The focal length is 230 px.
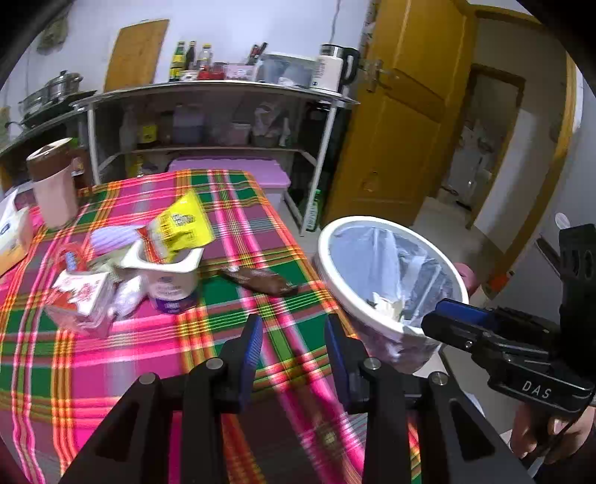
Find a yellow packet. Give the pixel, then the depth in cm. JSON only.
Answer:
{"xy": [183, 223], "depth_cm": 16.3}

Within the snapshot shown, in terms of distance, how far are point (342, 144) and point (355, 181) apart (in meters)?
0.208

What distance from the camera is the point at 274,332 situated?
0.196 meters

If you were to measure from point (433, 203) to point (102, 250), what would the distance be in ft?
9.401

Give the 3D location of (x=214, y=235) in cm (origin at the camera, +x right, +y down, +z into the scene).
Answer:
(-10.4, -3.3, 28.2)

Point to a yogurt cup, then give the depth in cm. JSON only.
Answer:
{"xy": [170, 277], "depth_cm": 15.9}

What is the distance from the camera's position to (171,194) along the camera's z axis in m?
0.338

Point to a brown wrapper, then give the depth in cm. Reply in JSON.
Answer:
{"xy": [261, 280], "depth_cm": 22.1}

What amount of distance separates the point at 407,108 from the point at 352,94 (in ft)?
1.070

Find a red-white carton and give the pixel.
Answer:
(80,296)

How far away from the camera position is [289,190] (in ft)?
4.614

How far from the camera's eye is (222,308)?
0.666ft

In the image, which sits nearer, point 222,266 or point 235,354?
point 235,354

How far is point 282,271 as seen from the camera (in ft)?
0.837

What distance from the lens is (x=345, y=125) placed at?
100.1cm

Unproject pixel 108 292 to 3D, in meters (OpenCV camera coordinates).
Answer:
(-0.168, 0.028, 0.153)

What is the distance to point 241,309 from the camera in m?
0.207

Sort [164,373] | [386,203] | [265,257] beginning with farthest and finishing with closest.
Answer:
[386,203] > [265,257] > [164,373]

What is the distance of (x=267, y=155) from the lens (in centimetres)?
120.6

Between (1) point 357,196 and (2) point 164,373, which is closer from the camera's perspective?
(2) point 164,373

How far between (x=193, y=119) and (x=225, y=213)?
926mm
